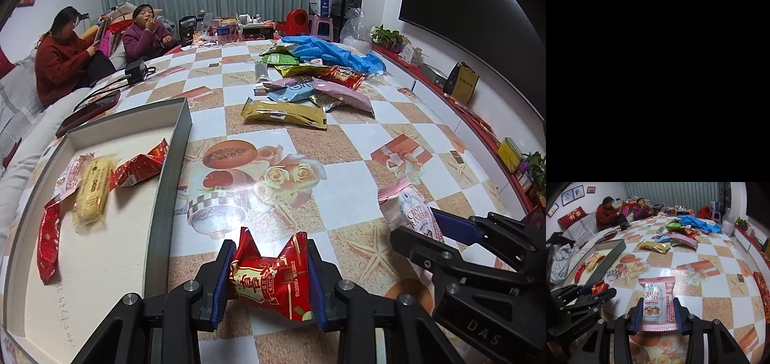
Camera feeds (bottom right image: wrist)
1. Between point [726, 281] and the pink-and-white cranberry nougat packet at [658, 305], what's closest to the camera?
the pink-and-white cranberry nougat packet at [658, 305]
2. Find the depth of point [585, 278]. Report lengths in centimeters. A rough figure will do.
21 cm
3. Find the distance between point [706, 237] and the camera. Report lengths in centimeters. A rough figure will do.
27 cm
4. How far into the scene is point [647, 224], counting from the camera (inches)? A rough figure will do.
17 in
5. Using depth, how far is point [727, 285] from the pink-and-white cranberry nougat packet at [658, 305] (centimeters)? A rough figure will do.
15 cm
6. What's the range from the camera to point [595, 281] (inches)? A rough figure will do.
7 in
